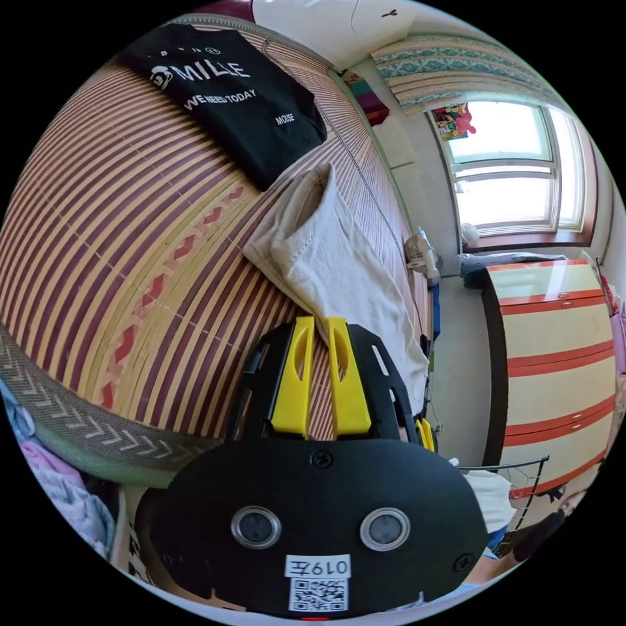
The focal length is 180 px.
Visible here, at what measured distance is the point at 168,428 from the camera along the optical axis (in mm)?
90

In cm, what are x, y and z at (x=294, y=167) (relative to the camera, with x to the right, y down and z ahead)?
(-3.2, -22.7, 22.0)

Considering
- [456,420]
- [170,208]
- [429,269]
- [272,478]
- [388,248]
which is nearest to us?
[272,478]

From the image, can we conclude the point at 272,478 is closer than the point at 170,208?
Yes

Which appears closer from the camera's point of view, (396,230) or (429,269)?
(396,230)

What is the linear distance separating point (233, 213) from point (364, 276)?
25.6cm

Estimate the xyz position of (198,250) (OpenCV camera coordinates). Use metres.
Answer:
(-0.091, -0.053, 0.120)

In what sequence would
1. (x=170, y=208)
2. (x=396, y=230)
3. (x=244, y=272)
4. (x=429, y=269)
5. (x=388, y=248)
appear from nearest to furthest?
(x=170, y=208)
(x=244, y=272)
(x=388, y=248)
(x=396, y=230)
(x=429, y=269)

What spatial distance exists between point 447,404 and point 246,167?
2230 mm

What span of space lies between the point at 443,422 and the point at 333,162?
7.217 ft

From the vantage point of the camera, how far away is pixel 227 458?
4.5 cm

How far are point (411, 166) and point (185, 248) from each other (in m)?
1.839

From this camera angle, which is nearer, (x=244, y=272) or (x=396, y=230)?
(x=244, y=272)

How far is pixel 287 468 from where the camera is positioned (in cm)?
4.4

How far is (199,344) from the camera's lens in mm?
119

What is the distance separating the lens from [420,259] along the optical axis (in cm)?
98.9

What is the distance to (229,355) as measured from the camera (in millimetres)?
140

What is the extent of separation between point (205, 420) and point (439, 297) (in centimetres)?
257.2

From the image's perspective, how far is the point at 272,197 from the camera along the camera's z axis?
0.613 ft

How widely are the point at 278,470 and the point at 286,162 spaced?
283mm

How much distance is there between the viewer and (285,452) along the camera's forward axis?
0.048 m

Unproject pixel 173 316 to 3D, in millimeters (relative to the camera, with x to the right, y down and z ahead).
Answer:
(-98, -1, 104)

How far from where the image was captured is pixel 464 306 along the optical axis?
1780mm
